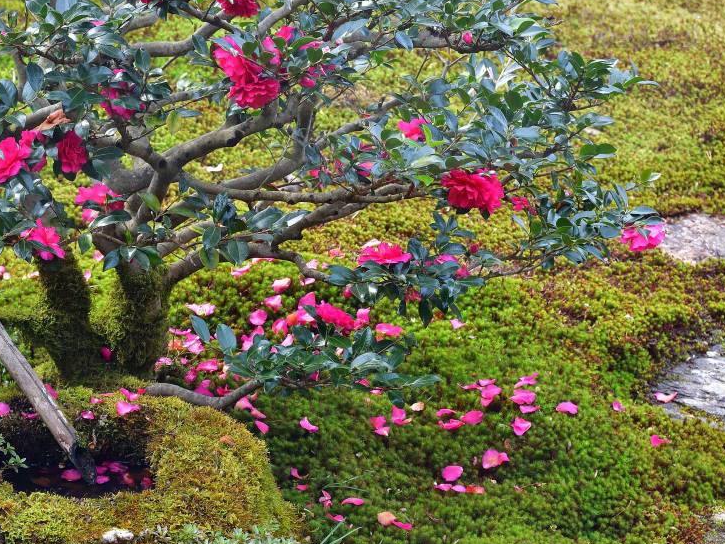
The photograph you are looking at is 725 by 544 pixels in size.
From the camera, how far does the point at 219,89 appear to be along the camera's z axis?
9.10ft

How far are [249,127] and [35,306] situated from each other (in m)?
1.18

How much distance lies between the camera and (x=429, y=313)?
2777mm

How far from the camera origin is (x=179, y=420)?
304 centimetres

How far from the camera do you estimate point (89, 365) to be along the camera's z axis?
3403mm

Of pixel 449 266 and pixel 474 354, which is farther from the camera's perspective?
pixel 474 354

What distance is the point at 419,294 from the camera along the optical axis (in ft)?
9.39

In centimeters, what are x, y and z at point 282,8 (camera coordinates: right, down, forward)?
(-26, -85, 287)

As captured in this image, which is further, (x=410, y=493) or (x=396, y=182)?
(x=410, y=493)

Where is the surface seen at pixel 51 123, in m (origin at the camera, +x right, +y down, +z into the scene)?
(-0.89, -0.42, 2.49)

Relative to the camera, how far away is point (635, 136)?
19.9ft

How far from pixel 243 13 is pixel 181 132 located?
2.79 metres

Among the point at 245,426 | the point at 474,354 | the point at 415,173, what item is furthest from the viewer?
the point at 474,354

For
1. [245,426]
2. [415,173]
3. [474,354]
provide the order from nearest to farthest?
1. [415,173]
2. [245,426]
3. [474,354]

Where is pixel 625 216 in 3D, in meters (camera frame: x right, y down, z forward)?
(0.88, -0.19, 3.03)

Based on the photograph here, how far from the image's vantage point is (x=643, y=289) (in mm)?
4740

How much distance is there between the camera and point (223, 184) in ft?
10.1

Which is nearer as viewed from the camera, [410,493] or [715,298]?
[410,493]

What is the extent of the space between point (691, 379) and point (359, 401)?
1.63 meters

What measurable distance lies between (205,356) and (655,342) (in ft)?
7.13

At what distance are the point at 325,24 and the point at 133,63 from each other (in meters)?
0.68

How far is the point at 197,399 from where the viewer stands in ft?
11.0

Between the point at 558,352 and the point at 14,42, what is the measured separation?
282 cm
